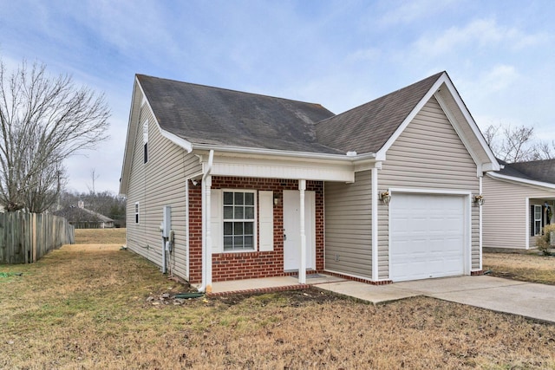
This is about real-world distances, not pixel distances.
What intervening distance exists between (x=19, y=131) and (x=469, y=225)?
16.8 metres

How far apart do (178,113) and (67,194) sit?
39.6 m

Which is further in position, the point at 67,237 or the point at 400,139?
the point at 67,237

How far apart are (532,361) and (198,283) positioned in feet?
19.6

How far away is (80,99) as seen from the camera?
16328 millimetres

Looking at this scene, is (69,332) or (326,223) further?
(326,223)

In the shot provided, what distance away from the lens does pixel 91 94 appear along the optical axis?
16672mm

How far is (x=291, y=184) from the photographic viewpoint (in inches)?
369

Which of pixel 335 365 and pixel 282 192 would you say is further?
pixel 282 192

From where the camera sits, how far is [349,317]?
5672mm

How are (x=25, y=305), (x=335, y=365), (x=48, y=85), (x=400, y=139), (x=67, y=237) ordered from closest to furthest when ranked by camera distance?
(x=335, y=365)
(x=25, y=305)
(x=400, y=139)
(x=48, y=85)
(x=67, y=237)

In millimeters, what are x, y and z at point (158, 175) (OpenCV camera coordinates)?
(-3612, -289, 11328)

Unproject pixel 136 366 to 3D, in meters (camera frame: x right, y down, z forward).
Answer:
(-1.47, 1.89, 3.89)

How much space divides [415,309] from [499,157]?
36803 millimetres

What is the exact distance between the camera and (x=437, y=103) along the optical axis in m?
9.15

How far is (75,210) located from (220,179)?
1821 inches

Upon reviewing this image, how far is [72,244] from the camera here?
894 inches

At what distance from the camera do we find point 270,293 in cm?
750

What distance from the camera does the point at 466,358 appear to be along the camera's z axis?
4.11m

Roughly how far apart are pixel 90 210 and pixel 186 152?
52.4 meters

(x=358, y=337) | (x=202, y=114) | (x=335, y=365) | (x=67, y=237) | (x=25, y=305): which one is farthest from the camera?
(x=67, y=237)

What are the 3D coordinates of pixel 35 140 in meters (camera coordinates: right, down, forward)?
(-10.70, -1.95, 16.52)

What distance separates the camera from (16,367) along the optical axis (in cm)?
386
